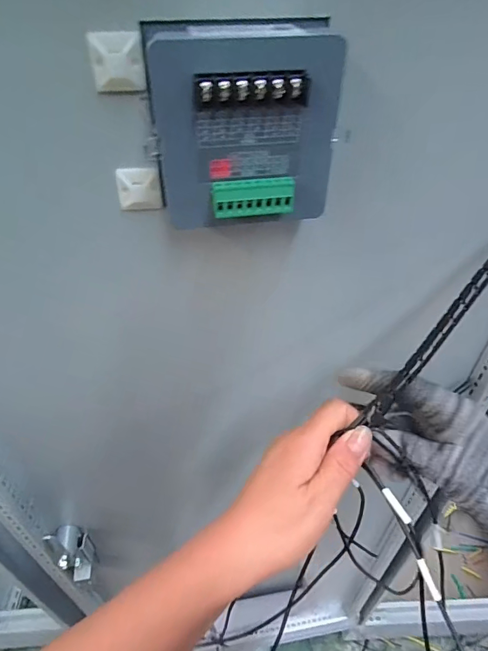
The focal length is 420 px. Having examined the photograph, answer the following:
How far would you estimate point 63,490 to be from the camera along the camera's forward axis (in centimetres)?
48.1

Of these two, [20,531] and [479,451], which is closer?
[479,451]

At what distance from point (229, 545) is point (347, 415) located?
115 millimetres

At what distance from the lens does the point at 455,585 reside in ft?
3.85

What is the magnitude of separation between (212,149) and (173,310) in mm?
311

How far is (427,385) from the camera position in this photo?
30.1 centimetres

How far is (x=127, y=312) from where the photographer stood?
18.92 inches

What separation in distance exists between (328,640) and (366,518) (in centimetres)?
65.2

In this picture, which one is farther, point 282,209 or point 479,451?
point 479,451

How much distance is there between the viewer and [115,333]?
47.5cm

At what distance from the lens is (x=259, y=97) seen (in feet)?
0.63

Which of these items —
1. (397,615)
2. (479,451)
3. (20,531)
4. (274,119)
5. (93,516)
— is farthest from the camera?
(397,615)

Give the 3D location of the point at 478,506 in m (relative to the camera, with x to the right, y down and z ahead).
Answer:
(0.150, 0.115, 0.266)

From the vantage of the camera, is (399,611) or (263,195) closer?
(263,195)

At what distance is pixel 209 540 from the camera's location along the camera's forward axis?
27.0 cm

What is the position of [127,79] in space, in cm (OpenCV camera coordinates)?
(-5.8, -12.3, 20.9)

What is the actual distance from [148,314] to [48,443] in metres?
0.18

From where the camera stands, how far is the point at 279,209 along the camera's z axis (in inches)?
8.75

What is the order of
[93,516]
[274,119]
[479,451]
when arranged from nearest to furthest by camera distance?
[274,119]
[479,451]
[93,516]

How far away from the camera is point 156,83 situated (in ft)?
0.62

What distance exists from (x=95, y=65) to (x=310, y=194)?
12.6 cm

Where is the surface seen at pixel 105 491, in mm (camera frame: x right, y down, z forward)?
(-169, 203, 509)

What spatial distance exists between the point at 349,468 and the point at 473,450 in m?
0.09
